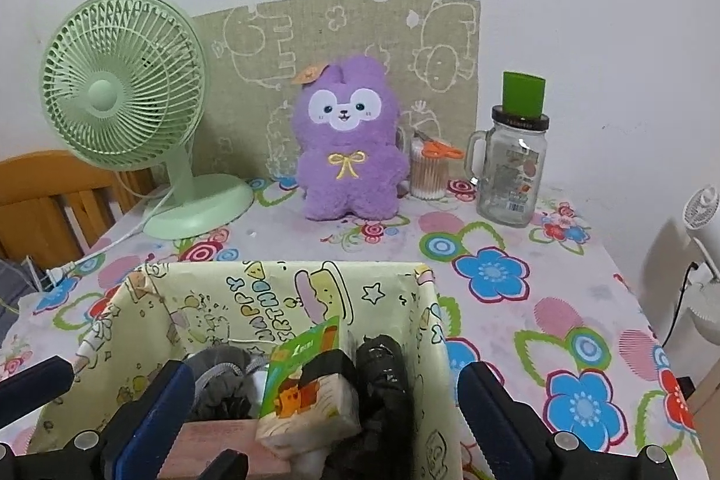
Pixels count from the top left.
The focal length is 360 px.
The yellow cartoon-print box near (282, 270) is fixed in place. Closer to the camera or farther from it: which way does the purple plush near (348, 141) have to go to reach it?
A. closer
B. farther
A
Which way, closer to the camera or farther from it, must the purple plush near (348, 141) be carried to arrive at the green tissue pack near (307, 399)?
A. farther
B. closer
B
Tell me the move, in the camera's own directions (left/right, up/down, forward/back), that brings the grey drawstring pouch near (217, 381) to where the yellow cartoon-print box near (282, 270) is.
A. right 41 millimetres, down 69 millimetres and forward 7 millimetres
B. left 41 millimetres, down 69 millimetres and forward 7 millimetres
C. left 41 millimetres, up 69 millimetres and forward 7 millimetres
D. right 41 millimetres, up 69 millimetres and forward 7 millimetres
D
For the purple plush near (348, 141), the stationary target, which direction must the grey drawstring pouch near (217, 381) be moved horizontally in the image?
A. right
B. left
A
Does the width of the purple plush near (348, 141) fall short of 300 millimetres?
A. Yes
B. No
A
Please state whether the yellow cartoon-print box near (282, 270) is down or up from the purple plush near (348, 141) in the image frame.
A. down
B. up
A
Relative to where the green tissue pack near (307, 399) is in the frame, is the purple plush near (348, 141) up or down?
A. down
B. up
B
